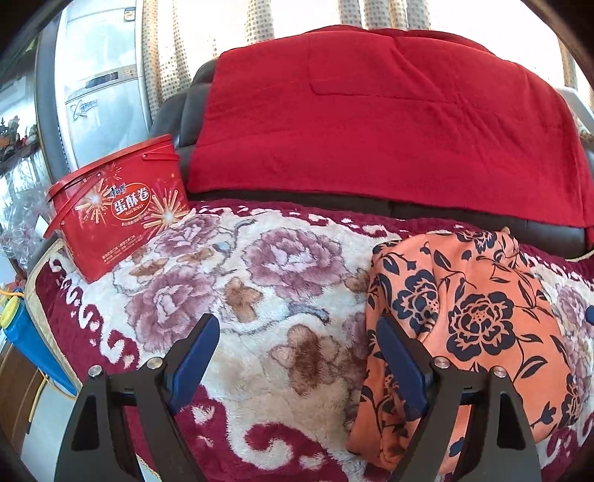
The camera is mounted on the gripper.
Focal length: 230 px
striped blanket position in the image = no striped blanket in view
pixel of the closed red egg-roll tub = x=122, y=211
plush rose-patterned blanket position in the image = x=230, y=297
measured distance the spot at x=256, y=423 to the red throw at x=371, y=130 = 51.9 cm
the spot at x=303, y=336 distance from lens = 22.0 cm
